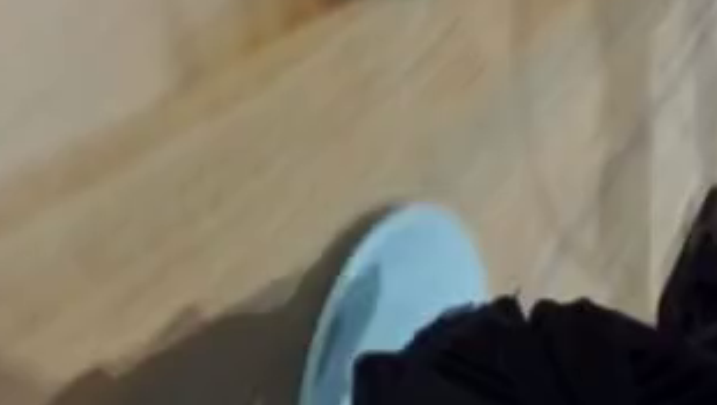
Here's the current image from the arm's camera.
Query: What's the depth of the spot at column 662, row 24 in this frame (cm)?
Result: 53 centimeters.
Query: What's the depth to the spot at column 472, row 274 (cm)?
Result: 29 centimeters.
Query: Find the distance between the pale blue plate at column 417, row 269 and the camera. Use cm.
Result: 26 centimeters.
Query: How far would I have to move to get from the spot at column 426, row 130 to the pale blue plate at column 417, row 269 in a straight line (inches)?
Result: 2 inches.
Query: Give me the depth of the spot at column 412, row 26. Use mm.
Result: 256 millimeters.
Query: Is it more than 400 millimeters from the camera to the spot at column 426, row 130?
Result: No.
